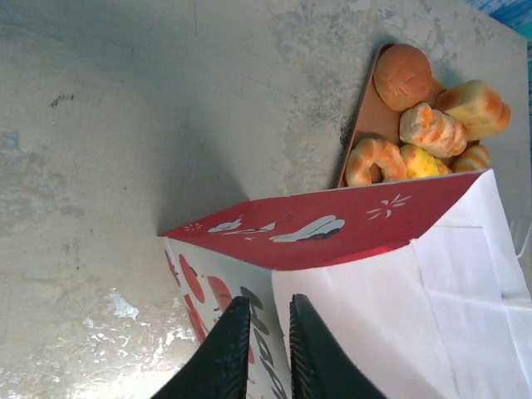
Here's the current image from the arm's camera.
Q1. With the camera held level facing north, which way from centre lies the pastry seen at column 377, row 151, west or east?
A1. east

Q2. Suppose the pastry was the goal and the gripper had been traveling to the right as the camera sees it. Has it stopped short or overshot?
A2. stopped short

